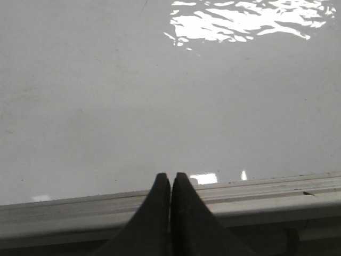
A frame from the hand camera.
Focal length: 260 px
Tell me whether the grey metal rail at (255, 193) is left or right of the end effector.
right
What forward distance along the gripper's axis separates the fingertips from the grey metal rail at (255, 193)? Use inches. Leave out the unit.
1.4
